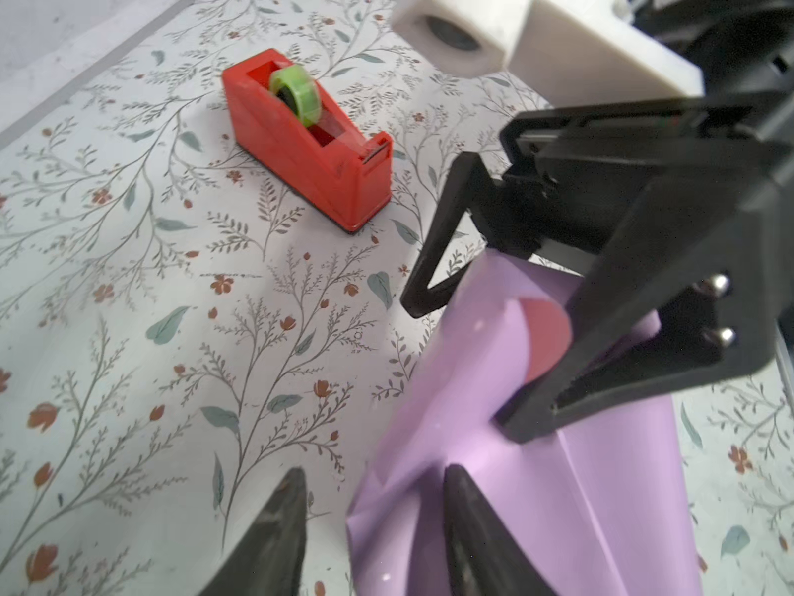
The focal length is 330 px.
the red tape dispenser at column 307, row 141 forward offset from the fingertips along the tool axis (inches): 9
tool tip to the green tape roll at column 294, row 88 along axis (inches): 9
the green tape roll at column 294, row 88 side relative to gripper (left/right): left
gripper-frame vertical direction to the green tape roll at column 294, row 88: up
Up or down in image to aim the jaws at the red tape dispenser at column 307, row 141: up
